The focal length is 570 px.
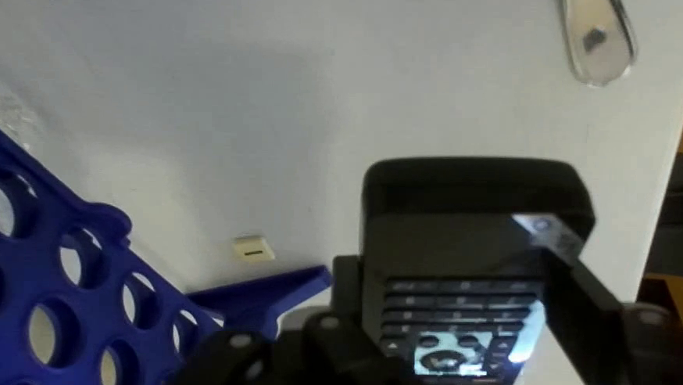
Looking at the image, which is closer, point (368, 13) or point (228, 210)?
point (368, 13)

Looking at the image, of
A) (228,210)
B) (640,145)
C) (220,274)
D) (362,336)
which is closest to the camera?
(362,336)

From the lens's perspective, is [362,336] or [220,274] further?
[220,274]

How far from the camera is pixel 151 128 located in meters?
0.263

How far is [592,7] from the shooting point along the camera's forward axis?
0.205m

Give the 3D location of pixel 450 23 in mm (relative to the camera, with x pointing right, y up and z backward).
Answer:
(41, 63, -216)

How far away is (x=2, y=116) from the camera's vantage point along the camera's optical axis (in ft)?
0.851

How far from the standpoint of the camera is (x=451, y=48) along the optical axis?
22.3 cm

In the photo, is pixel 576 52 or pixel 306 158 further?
pixel 306 158

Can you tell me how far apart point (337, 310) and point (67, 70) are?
6.87 inches

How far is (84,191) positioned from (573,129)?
0.241 m

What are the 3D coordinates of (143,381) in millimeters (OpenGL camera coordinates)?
(-83, -79, -238)

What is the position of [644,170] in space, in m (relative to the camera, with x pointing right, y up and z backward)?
(0.143, 0.010, -0.269)

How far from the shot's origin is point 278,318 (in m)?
0.298

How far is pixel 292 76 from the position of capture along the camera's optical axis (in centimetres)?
23.7

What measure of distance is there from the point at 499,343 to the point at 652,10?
135 millimetres

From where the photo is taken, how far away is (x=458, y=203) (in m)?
0.129

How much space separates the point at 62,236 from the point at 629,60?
0.226 meters

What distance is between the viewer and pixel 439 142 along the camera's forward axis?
261 mm

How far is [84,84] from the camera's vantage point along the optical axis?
0.801 feet

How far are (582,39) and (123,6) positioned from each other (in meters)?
0.171

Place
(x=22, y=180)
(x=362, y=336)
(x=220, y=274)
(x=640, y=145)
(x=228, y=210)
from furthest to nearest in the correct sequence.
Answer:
(x=220, y=274) → (x=228, y=210) → (x=640, y=145) → (x=22, y=180) → (x=362, y=336)

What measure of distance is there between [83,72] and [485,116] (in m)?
0.169
